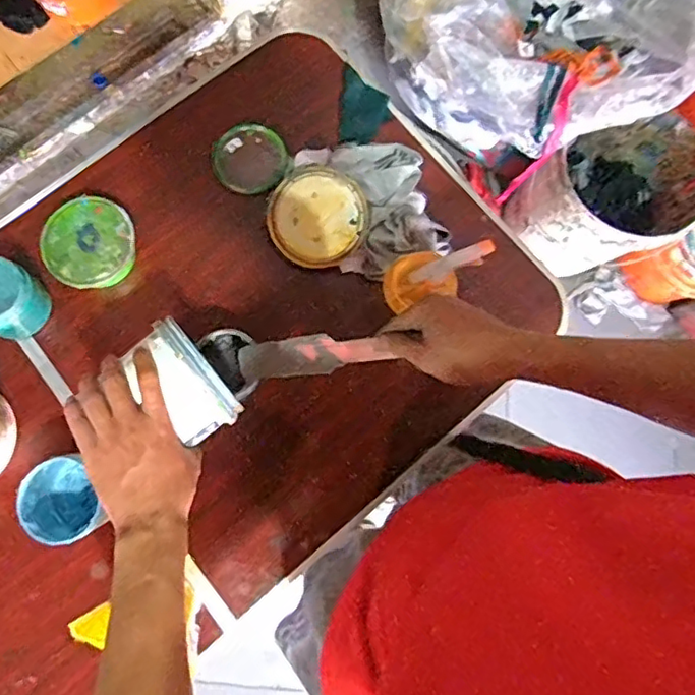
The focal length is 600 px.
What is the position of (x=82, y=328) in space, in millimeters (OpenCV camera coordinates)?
(-347, -27, 756)

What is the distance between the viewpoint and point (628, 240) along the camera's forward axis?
1222 mm

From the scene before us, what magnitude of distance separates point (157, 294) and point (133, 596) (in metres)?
0.433

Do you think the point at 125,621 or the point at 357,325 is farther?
the point at 357,325

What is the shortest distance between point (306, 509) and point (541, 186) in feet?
2.853

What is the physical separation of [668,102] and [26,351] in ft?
3.749

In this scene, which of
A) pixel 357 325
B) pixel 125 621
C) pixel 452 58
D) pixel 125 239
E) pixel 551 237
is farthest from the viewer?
pixel 551 237

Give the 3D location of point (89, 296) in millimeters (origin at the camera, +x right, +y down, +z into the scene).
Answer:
(-347, -69, 767)

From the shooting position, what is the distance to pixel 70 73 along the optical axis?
4.323ft

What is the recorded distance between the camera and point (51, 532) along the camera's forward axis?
2.170ft

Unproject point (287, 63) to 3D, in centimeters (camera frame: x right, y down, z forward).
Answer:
(-8.8, -41.7, 83.1)

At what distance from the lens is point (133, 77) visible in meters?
1.383

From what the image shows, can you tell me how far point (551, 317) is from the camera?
0.815 metres

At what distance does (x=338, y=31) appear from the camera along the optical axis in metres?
1.518

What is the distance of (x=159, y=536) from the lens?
466mm

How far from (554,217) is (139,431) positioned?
3.467 ft

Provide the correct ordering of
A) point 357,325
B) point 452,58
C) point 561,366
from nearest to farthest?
point 561,366 < point 357,325 < point 452,58

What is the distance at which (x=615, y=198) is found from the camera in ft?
4.447

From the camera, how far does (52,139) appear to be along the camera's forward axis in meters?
1.346

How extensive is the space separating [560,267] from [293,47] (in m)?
0.849

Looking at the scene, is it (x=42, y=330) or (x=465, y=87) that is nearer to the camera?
(x=42, y=330)

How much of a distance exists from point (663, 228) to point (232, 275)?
0.977 metres
